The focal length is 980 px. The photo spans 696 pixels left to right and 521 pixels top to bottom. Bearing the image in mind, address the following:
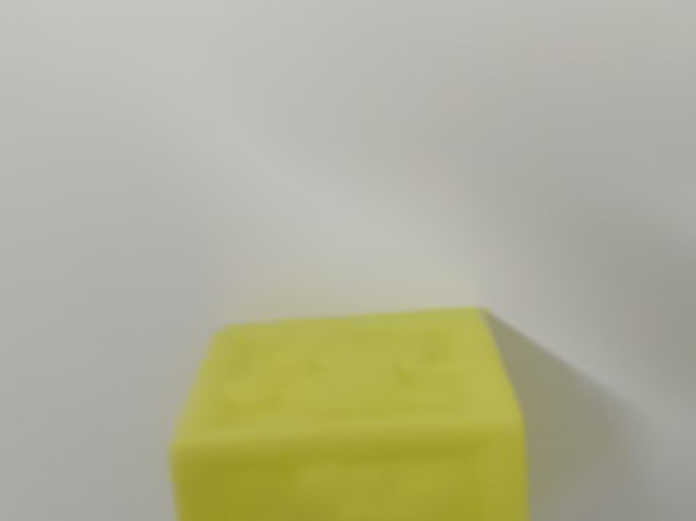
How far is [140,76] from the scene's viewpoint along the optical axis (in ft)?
0.60

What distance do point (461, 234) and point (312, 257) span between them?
0.03m

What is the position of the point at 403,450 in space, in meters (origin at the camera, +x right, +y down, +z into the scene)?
(0.008, 0.027, 0.142)

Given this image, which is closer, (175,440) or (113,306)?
(175,440)

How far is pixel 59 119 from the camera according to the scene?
0.18 meters

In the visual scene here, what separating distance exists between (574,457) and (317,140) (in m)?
0.08

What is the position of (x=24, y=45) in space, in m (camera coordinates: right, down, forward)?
(-0.059, -0.039, 0.181)

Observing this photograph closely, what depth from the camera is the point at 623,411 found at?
7.79 inches

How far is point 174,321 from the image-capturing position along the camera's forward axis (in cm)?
19.4

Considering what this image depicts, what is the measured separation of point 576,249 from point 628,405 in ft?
0.11

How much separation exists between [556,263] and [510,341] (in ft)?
0.06

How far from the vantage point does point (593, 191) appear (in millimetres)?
187

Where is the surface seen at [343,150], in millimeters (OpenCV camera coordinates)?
(-1, -21, 185)

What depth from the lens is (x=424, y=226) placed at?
0.19 meters

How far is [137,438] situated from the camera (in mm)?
200

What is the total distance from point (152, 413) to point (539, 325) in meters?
0.08

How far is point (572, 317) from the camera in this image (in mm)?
193

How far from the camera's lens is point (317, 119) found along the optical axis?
184 mm

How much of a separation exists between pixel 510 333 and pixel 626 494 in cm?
4.3

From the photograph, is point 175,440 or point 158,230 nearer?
point 175,440
